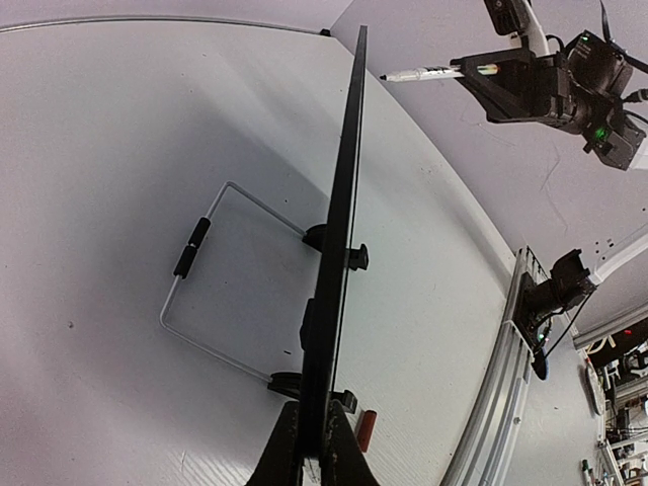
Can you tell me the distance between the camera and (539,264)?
726mm

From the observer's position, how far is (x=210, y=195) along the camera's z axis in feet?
1.027

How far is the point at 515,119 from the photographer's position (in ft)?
0.925

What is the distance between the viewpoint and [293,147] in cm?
42.5

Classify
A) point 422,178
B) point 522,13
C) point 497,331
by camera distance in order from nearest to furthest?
point 522,13
point 497,331
point 422,178

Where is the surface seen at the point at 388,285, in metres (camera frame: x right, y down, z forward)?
(0.085, 0.056, 0.394)

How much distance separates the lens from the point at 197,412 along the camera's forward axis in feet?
0.690

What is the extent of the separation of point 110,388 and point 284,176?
0.281m

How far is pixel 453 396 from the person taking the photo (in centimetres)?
36.1

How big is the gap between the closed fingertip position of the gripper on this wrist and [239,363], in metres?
0.172

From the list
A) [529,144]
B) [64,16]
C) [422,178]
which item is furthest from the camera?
[529,144]

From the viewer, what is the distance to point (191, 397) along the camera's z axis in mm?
214

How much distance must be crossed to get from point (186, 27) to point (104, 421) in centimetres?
52.1

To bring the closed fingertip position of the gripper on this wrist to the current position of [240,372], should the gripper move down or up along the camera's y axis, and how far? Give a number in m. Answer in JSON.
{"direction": "down", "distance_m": 0.051}

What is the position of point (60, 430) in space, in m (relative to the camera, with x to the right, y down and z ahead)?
(-0.159, 0.121, 0.150)

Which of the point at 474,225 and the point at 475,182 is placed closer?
the point at 474,225

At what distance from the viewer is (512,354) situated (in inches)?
18.39

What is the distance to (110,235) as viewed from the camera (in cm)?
23.7

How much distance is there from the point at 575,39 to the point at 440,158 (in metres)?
0.464

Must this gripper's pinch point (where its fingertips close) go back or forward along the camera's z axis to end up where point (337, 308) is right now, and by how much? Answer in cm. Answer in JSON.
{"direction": "back", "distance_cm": 2.0}

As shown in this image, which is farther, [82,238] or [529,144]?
[529,144]

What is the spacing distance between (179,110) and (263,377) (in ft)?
0.942

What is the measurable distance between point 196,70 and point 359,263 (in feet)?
1.054

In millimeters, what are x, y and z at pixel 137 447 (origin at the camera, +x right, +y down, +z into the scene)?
(-115, 136, 174)

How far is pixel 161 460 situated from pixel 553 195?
83.2 centimetres

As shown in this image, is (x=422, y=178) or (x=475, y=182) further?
(x=475, y=182)

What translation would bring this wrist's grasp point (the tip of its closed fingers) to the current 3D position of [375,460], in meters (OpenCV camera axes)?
(0.054, 0.150, 0.170)
